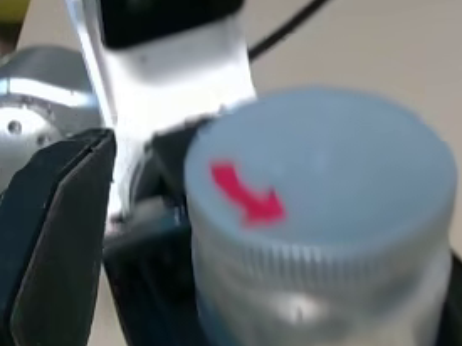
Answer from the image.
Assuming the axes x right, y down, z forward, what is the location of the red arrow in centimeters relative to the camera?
[0.2, 1.8, 12.6]
